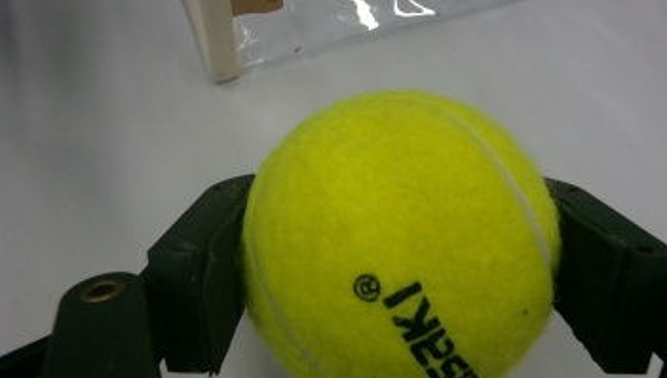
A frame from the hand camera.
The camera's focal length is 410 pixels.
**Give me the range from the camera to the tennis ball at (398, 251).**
6.5 centimeters

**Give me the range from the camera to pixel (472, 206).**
6.6 centimeters

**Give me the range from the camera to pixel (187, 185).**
14.5 centimeters

